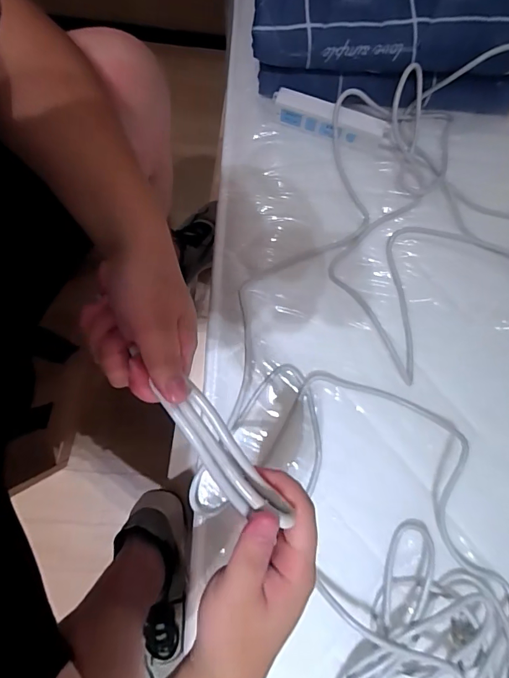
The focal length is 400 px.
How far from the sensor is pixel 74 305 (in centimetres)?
103.3

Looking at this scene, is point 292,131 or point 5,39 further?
point 292,131

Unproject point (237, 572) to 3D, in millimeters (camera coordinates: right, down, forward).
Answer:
(-9, 133, 280)

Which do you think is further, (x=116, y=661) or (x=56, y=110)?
(x=116, y=661)

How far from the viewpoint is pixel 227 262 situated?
1.930ft

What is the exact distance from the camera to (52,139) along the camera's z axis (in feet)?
0.863

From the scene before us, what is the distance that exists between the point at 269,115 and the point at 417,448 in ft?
1.718

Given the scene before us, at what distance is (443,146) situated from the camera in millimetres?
572

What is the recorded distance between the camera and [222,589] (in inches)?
11.29

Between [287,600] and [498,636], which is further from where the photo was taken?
[498,636]

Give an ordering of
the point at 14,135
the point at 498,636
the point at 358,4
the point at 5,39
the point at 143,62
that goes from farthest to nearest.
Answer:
the point at 498,636, the point at 358,4, the point at 143,62, the point at 14,135, the point at 5,39

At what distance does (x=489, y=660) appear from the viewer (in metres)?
0.528

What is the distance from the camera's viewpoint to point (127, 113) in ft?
1.063

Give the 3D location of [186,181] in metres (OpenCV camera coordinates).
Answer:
(-0.195, -0.466, 1.092)

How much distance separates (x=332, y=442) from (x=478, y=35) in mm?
581

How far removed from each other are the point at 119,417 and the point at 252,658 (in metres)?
0.844

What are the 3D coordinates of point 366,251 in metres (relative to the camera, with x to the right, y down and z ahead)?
(0.165, -0.136, 0.569)

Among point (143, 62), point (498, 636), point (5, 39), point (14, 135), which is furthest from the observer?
point (498, 636)

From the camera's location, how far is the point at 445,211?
559 millimetres

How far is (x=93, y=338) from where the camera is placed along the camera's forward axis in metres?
0.293

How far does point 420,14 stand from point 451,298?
0.390 meters

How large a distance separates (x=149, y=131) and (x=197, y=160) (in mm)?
783

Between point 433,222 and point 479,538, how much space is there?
413 mm
